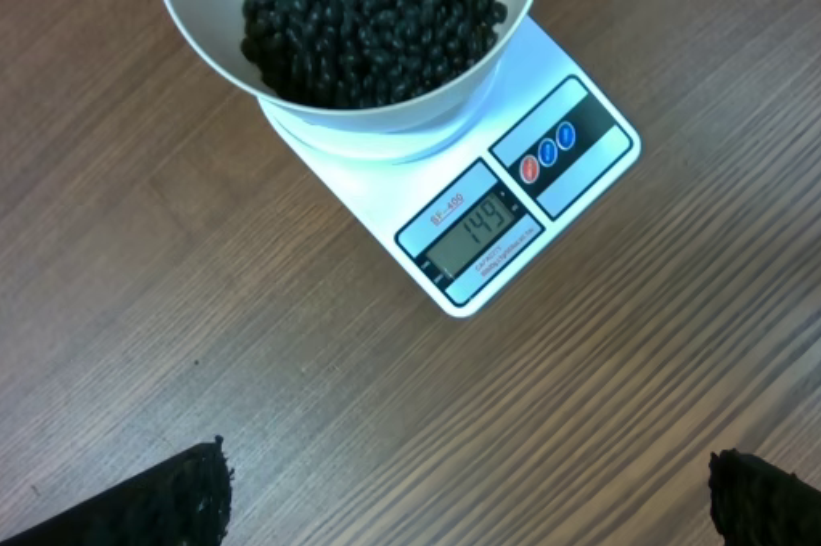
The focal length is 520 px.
Operator: How far forward must the end effector still travel before its fingertips come level with the scale near column 498, row 217, in centimeters?
Robot: 21.2
Operator: How far do the fingertips need to slide left or right to match up with the scale near column 498, row 217, in centimeters? Positive means right.
Robot: +0.8
